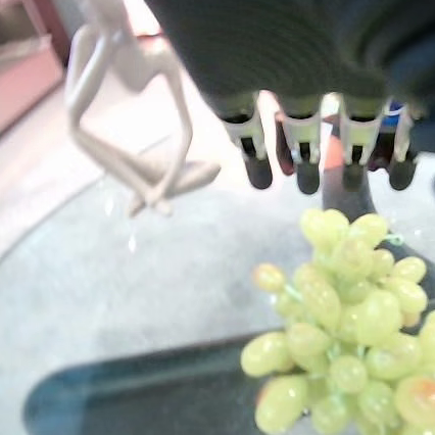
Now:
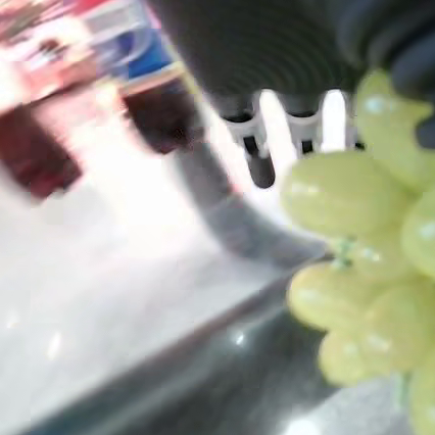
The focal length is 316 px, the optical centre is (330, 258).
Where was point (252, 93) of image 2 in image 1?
on the gripper
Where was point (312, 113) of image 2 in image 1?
on the gripper
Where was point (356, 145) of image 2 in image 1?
on the gripper
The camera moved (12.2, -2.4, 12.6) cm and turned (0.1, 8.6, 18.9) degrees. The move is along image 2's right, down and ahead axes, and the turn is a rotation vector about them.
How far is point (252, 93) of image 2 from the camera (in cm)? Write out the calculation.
Match in image 1: it moves with the camera, so can't triangulate
Estimated depth ≈ 8.4 cm
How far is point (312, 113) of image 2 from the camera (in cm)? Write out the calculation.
Match in image 1: it moves with the camera, so can't triangulate
Estimated depth ≈ 10.3 cm
